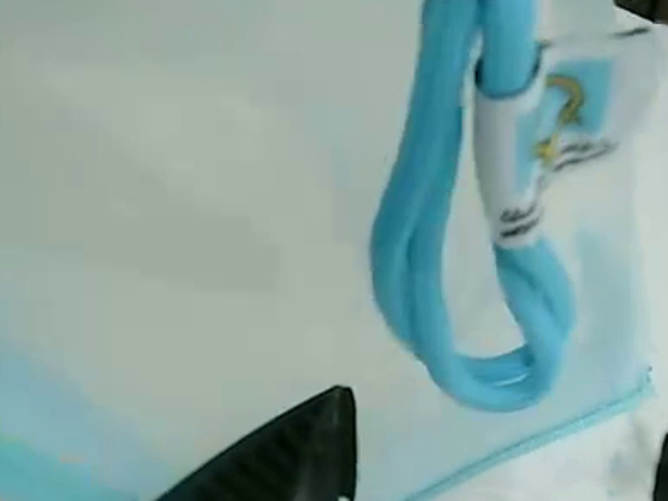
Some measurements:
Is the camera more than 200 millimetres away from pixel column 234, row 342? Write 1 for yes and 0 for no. 1
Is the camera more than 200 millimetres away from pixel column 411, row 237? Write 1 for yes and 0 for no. 0
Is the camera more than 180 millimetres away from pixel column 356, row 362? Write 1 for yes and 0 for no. 1
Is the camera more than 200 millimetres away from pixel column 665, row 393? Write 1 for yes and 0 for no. 1
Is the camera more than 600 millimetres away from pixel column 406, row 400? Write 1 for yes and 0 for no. 0
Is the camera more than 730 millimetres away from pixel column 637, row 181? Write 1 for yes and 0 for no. 0
